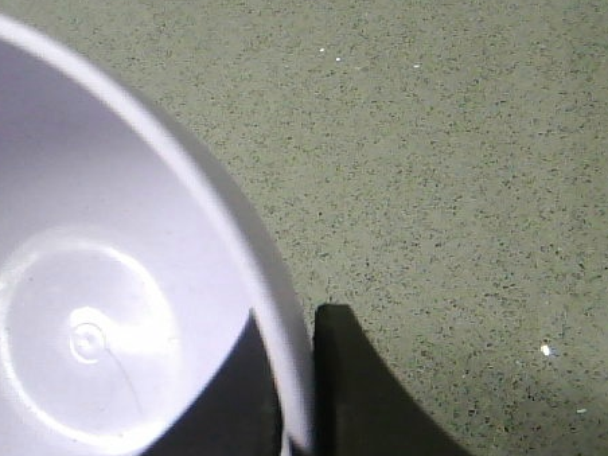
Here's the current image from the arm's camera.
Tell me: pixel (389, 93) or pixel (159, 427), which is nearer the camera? Pixel (159, 427).
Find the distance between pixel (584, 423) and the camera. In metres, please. 0.387 meters.
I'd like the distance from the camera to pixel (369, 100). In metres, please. 0.562 meters.
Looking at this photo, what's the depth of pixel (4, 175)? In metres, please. 0.152 meters.
